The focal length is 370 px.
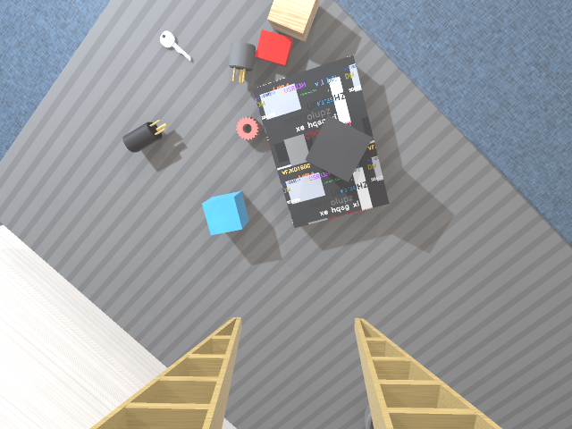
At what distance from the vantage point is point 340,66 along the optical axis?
43.9 centimetres

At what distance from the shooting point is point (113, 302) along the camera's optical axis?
59.4 cm

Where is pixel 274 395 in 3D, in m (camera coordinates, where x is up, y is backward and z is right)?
(-0.298, -0.602, -0.018)

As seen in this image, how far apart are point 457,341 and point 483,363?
5.3 cm

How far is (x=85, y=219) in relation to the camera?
0.563 meters

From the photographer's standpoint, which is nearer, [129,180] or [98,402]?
[129,180]

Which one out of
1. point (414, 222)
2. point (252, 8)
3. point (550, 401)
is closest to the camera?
point (252, 8)

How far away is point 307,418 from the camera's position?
0.605 m

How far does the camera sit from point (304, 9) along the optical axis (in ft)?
1.374

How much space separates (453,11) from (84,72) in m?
0.936

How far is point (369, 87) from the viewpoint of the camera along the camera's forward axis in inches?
18.61

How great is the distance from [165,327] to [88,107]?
35.5cm

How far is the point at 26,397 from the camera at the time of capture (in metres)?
0.545

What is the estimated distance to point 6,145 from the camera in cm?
121.7

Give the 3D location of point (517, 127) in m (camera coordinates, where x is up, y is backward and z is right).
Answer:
(0.246, -1.030, 0.651)

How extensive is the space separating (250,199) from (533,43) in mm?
948

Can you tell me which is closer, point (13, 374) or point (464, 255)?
point (464, 255)
